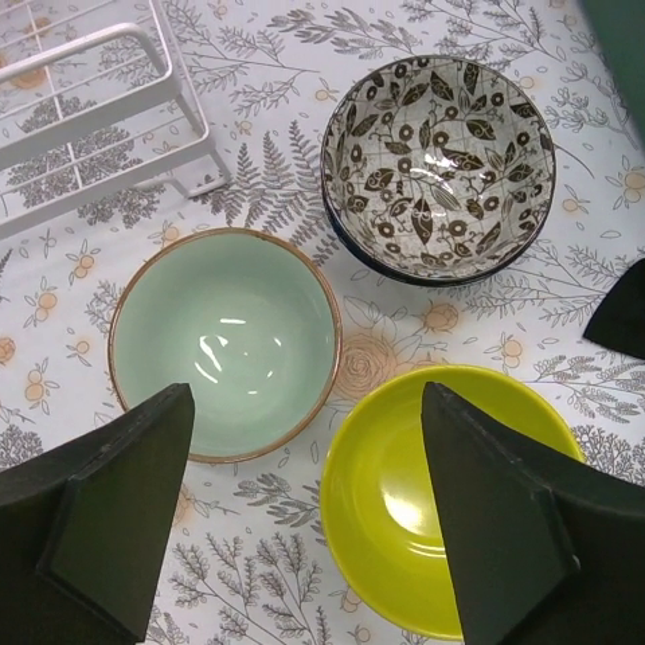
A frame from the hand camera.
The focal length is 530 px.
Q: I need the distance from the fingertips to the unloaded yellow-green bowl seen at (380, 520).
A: 153 millimeters
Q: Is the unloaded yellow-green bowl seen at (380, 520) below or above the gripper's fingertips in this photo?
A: below
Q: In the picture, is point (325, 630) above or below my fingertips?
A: below
